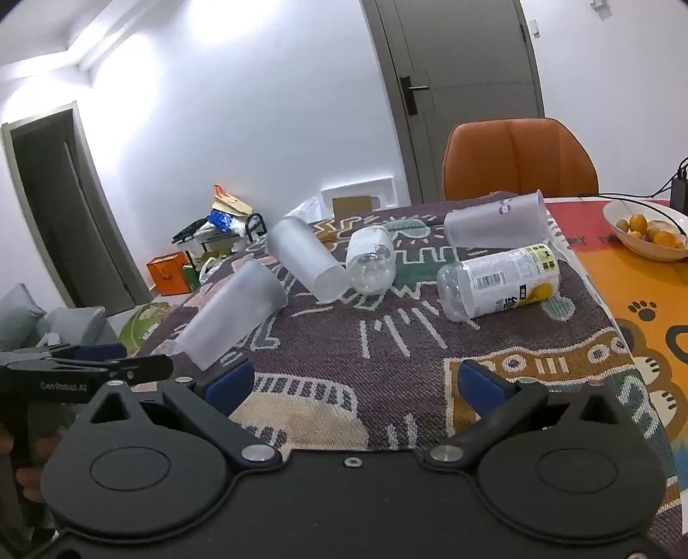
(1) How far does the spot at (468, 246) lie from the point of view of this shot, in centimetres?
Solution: 41.6
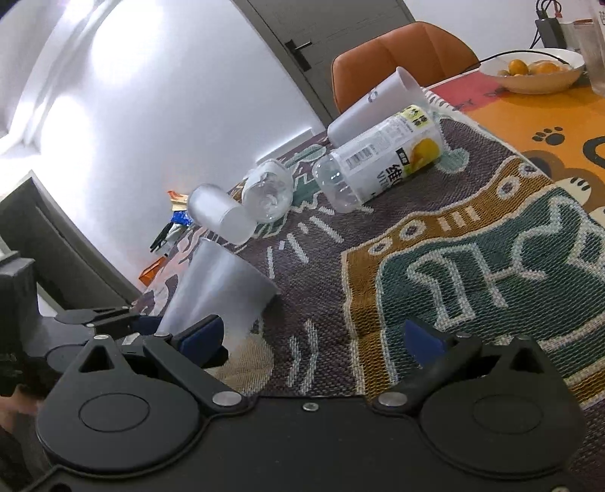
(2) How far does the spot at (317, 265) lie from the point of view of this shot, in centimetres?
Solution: 25.1
